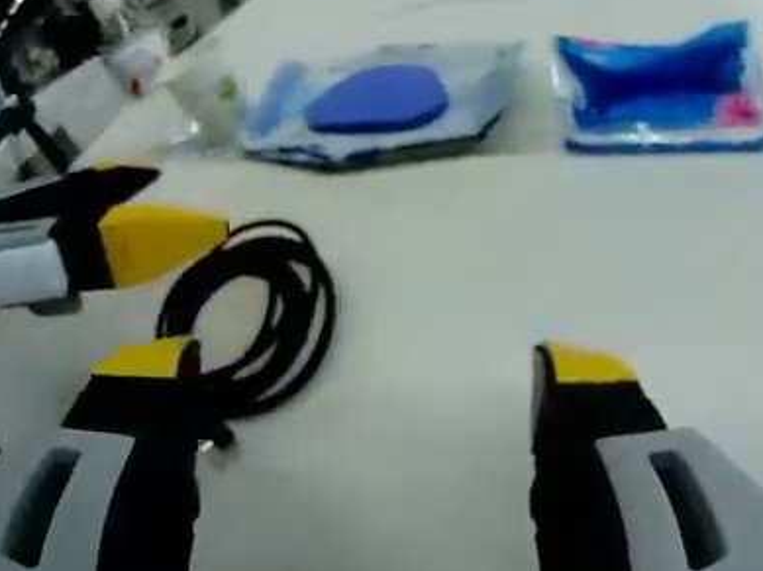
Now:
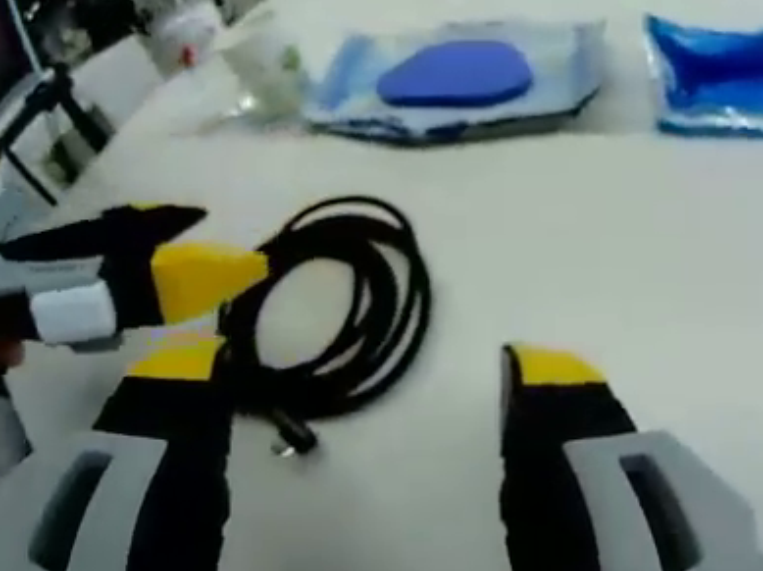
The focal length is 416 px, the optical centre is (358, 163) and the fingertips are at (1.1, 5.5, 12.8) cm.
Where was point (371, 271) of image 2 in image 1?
[285, 288]
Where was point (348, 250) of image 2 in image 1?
[268, 268]
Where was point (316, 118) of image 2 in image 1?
[249, 145]
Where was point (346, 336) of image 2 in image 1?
[259, 345]
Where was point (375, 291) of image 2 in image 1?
[287, 304]
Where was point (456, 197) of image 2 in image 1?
[371, 217]
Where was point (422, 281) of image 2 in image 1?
[329, 296]
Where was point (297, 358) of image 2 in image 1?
[220, 363]
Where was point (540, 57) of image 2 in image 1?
[458, 81]
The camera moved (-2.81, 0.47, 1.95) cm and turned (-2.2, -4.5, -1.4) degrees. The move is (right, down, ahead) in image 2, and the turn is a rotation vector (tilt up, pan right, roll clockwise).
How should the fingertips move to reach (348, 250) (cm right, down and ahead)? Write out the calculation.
Match in image 1: (268, 268)
Lens distortion: too large to triangulate
Depth ≈ 20.4 cm
Right of the camera = (x − centre x) × depth ÷ focal length = (348 − 358) × 20.4 ÷ 416 = -0.5 cm
Down from the camera = (y − centre y) × depth ÷ focal length = (250 − 163) × 20.4 ÷ 416 = 4.3 cm
Offset = (right, down, depth) − fingertips = (-0.5, 4.3, 20.4) − (1.1, 5.5, 12.8) = (-1.6, -1.2, 7.6) cm
Would closing now pinch that exact spot? no
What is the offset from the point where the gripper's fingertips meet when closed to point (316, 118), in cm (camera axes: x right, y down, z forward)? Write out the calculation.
Match in image 1: (249, 145)
Lens distortion: too large to triangulate
Depth ≈ 30.4 cm
Right of the camera = (x − centre x) × depth ÷ focal length = (316 − 358) × 30.4 ÷ 416 = -3.1 cm
Down from the camera = (y − centre y) × depth ÷ focal length = (118 − 163) × 30.4 ÷ 416 = -3.3 cm
Offset = (right, down, depth) − fingertips = (-3.1, -3.3, 30.4) − (1.1, 5.5, 12.8) = (-4.2, -8.8, 17.6) cm
Would closing now pinch that exact spot? no
